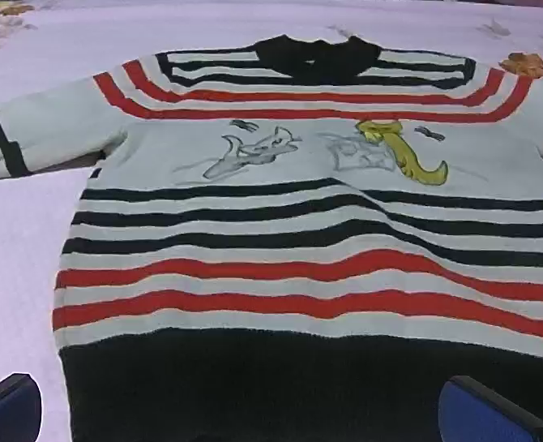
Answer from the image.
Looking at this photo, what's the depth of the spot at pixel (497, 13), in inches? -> 34.3 inches
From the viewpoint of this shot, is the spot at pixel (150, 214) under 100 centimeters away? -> yes
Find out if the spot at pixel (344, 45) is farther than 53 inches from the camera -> no
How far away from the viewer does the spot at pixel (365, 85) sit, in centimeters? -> 68.4 centimeters
